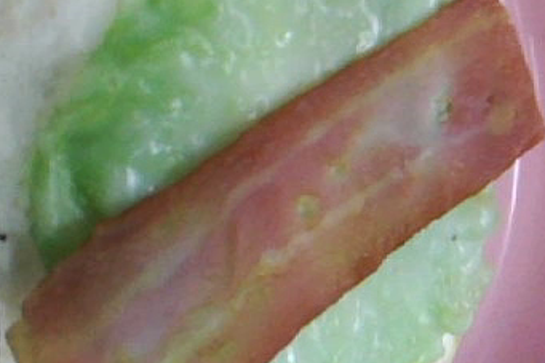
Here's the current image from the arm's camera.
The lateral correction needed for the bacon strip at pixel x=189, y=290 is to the left.
